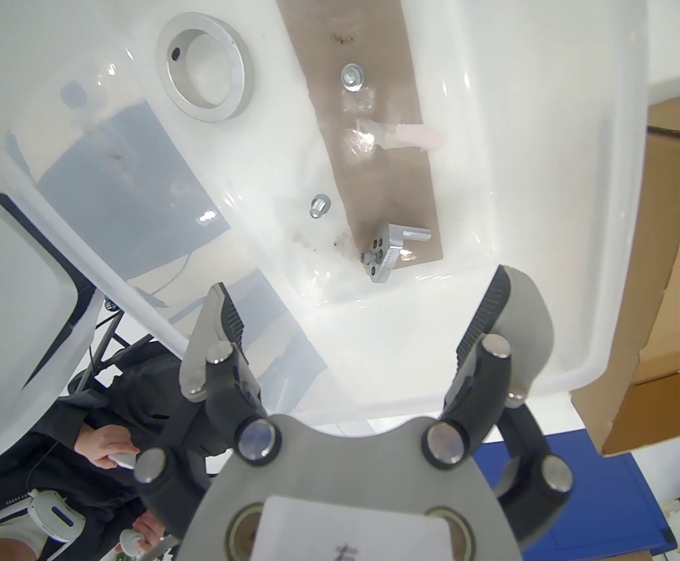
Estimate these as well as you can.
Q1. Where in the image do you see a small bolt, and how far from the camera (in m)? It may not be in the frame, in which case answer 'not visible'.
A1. (320, 206), 0.169m

